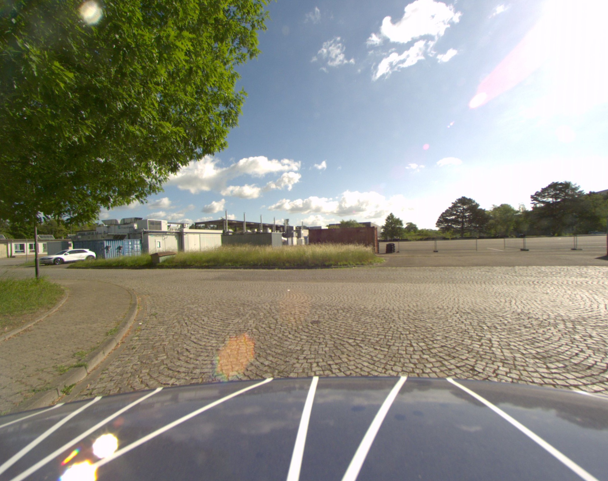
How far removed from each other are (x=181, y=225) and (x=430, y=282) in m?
51.9

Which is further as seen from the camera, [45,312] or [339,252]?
[339,252]

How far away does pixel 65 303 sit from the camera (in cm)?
799

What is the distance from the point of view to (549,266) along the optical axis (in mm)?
12079

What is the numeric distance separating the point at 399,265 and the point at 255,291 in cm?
944

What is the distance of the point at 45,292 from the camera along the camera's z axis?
9.14 metres

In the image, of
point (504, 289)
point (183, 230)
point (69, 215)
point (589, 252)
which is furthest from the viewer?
point (183, 230)

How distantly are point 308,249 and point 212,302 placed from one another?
36.0 ft

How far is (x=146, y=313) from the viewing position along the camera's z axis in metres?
6.96

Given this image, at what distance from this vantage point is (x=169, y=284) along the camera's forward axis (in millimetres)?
11825

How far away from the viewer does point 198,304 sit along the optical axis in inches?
303

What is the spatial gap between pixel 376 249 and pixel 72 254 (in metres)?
33.1

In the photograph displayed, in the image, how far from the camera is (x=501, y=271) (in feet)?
37.1

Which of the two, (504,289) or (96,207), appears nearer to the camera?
(96,207)

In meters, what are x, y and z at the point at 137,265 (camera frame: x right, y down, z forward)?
(-13.40, 2.09, 21.73)

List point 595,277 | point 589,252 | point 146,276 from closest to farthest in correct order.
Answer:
point 595,277, point 146,276, point 589,252

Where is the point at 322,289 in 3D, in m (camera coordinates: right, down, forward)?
(0.67, 1.66, 8.78)

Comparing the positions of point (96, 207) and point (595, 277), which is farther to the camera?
point (595, 277)

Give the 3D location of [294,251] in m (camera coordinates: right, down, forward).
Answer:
(-0.58, 0.80, 18.30)

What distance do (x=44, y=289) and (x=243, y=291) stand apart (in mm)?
7110

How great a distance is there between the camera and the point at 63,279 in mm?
16249

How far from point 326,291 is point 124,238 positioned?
121 ft

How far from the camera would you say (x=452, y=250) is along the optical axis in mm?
24626
